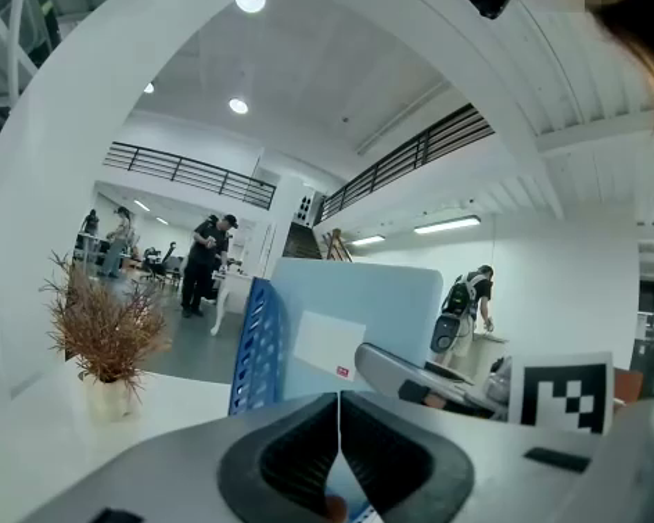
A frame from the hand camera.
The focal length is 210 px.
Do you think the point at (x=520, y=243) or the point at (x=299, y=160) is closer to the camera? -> the point at (x=520, y=243)
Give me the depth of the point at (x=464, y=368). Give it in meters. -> about 2.37 meters
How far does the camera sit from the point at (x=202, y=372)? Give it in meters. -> about 1.35 meters
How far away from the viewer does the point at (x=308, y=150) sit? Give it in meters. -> about 6.75 meters
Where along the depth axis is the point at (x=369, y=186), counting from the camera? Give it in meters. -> about 4.33 meters
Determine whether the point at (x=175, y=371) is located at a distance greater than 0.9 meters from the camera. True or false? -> true
